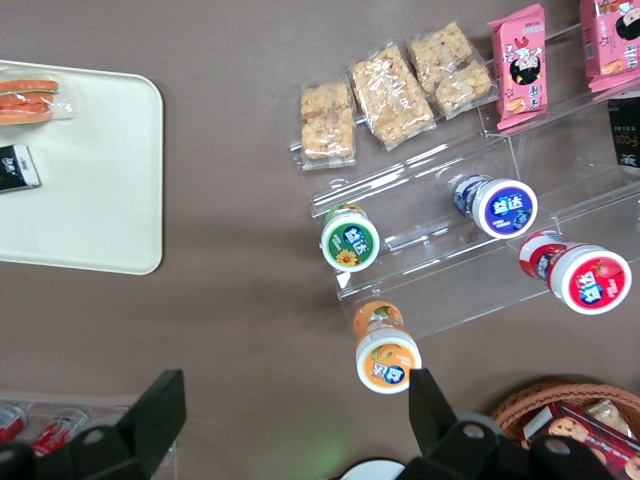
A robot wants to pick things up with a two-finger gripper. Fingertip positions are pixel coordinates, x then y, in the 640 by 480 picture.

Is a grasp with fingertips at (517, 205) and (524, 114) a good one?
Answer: No

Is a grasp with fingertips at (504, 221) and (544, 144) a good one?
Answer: No

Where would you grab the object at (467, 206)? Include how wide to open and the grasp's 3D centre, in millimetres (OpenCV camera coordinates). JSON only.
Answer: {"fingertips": [[478, 241], [509, 169]], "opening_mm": 76, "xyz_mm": [168, -34, 381]}

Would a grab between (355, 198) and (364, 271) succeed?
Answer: Yes

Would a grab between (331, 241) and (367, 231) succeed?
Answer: No

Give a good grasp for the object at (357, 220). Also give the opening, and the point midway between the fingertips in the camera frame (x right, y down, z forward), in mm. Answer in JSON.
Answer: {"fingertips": [[313, 244], [385, 229]], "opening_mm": 75, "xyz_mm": [25, -4, 390]}

